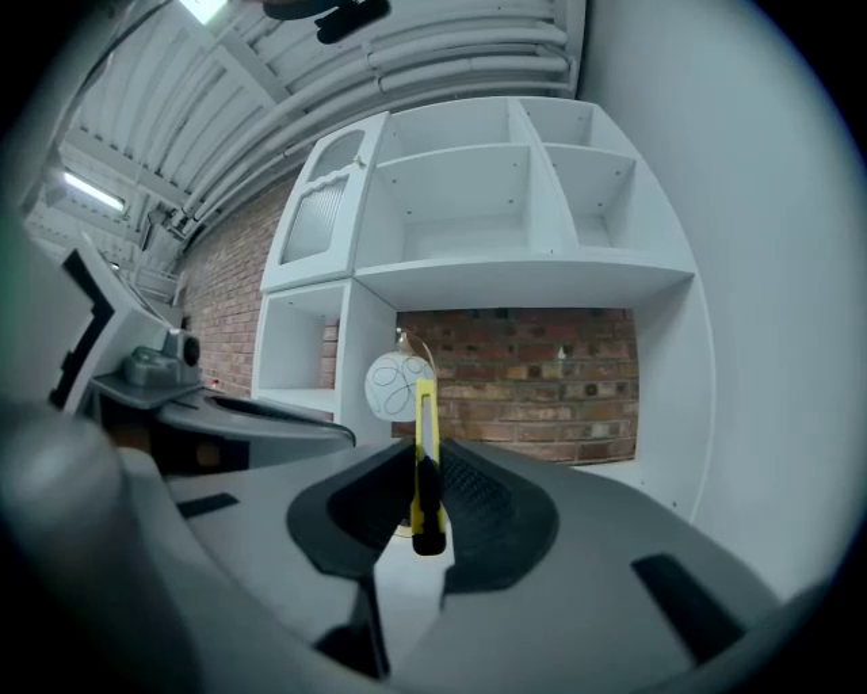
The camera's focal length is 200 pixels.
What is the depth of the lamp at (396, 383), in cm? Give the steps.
Physical size ≈ 12.3 cm
Edge pixels: (380, 418), (412, 352)
Size in pixels = √((412 − 380)² + (418 − 352)²) = 73 px
Distance = focal length × physical size ÷ size in pixels = 200 × 12.3 ÷ 73 = 33.7 cm
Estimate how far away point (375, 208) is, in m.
0.446
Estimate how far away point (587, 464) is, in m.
0.452
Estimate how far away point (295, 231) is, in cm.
44.0
